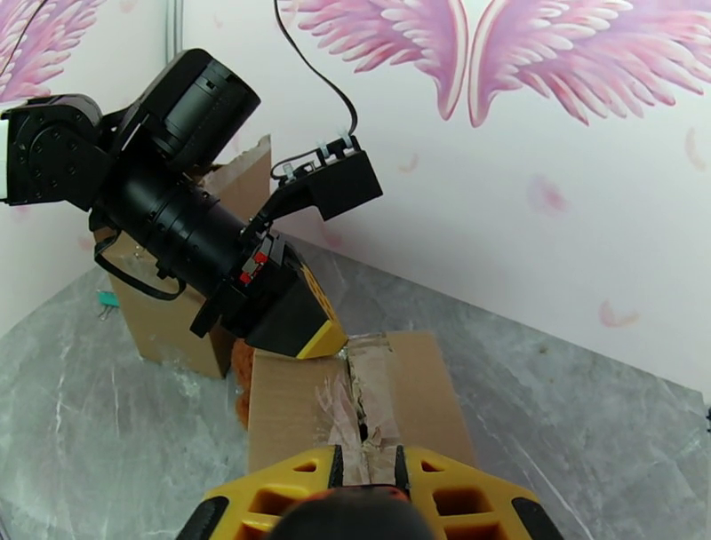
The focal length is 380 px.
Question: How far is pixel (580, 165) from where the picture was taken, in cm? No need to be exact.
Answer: Its depth is about 39 cm.

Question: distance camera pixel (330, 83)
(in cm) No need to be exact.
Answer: That's 50 cm.

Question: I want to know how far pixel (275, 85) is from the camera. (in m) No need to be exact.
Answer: About 0.55 m.

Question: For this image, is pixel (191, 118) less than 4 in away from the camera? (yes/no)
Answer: No

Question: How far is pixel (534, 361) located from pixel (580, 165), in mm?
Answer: That's roughly 269 mm.

